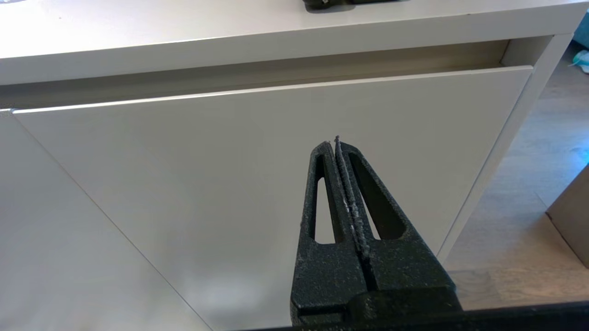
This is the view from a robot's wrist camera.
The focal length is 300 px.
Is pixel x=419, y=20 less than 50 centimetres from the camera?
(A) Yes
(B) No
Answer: (A)
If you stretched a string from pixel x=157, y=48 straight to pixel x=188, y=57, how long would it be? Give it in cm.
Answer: 2.4 centimetres.
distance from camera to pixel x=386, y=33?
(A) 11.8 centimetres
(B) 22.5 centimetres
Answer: (B)
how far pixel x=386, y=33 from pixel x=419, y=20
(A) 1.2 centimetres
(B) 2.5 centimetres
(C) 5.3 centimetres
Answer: (B)
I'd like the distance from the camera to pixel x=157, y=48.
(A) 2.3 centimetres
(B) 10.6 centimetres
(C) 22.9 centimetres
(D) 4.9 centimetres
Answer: (C)
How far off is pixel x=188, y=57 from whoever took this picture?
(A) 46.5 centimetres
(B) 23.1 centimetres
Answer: (B)
